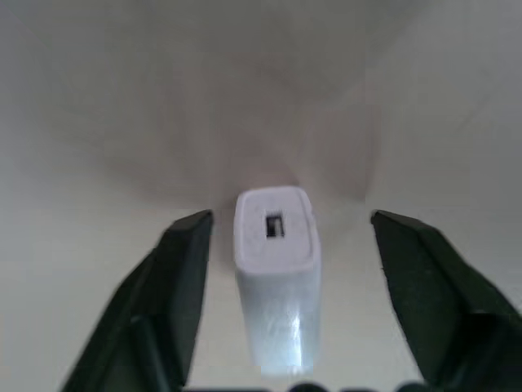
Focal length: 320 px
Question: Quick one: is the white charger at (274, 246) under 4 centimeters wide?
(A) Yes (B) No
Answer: A

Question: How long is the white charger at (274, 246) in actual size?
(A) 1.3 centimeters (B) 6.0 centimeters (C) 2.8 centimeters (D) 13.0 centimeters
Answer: B

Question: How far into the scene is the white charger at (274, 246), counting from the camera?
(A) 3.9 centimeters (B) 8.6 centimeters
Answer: B

